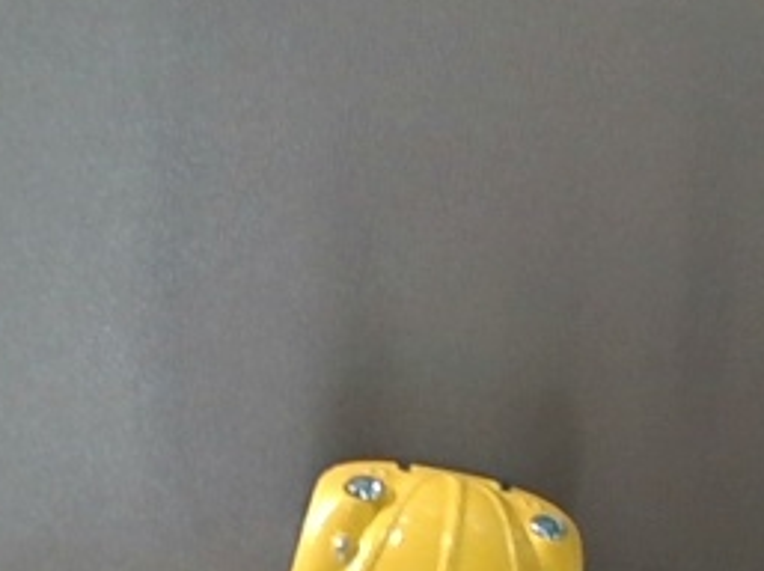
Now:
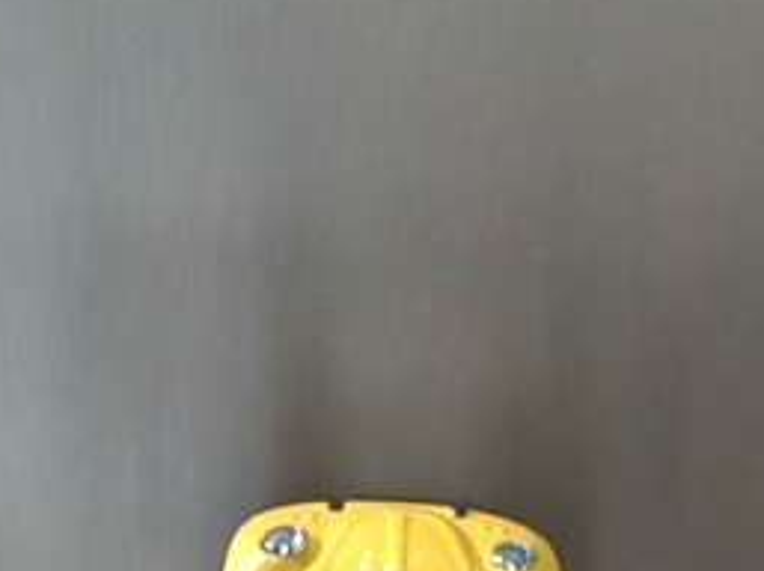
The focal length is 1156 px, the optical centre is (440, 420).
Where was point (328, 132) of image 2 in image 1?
[395, 442]
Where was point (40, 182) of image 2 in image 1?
[165, 486]
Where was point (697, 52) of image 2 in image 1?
[691, 371]
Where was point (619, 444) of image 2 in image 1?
out of view
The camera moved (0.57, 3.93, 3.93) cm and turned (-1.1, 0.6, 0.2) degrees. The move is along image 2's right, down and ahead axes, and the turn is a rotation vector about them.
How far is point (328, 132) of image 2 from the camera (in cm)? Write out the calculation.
Match in image 1: (395, 442)
Lens distortion: small
Without the rotation = (395, 442) rotated by (1.1, -0.6, -0.2) degrees = (383, 420)
Parallax in y = 420 - 132 = 288 px
Pixels from centre = 420 - 420 = 0 px
Depth = (focal length * move down - pixels from centre * move ahead) / parallax = (1156 * 3.93 - 0 * 3.93) / 288 = (4543.08 - 0) / 288 = 4543.08 / 288 = 15.8 cm
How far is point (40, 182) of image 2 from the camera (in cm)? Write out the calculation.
Match in image 1: (165, 486)
Lens distortion: small
Without the rotation = (165, 486) rotated by (1.1, -0.6, -0.2) degrees = (153, 465)
Parallax in y = 465 - 182 = 283 px
Pixels from centre = 465 - 420 = 45 px
Depth = (focal length * move down - pixels from centre * move ahead) / parallax = (1156 * 3.93 - 45 * 3.93) / 283 = (4543.08 - 176.85) / 283 = 4366.23 / 283 = 15.4 cm
